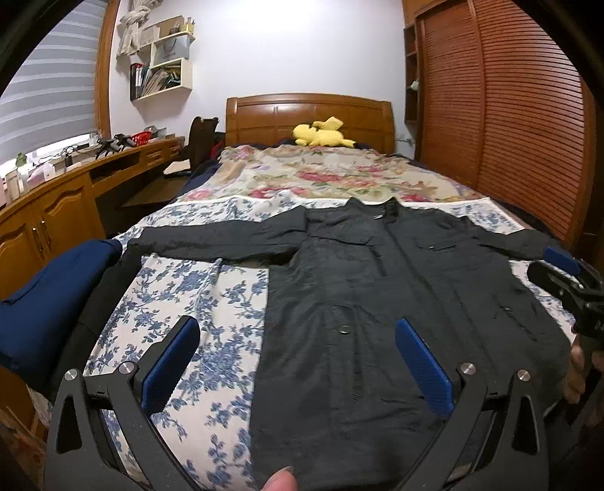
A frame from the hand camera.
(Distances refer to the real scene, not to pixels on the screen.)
Distance of pixel (224,211) relative to pixel (225,324)?

431 millimeters

How far apart are the black jacket at (377,321) and pixel (367,131) in real space, point to point? If something is missing from the image, reply 'N/A'.

1880 millimeters

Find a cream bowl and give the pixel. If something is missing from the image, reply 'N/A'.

N/A

